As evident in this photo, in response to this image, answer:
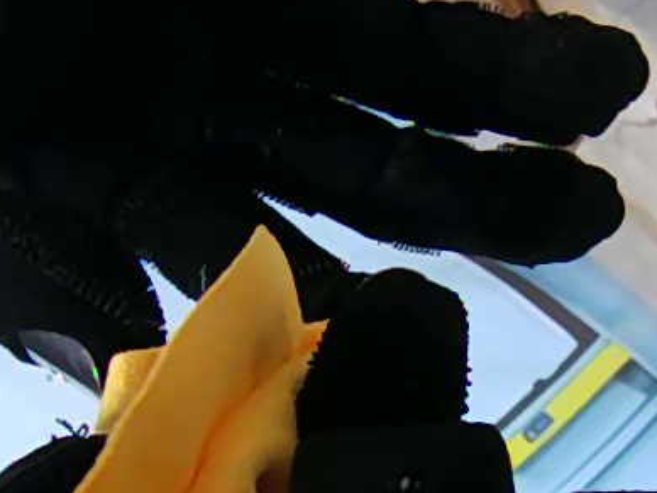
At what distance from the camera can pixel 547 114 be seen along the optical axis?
0.502 feet

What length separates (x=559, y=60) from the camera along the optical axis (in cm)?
15.0

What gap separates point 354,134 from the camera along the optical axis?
7.05 inches

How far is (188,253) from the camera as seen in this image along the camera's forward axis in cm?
17.7

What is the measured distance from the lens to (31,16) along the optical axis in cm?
17.0

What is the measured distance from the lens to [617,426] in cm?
50.1

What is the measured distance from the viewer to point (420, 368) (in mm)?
134

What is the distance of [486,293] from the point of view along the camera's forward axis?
0.608 meters

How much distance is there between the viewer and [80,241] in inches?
5.84
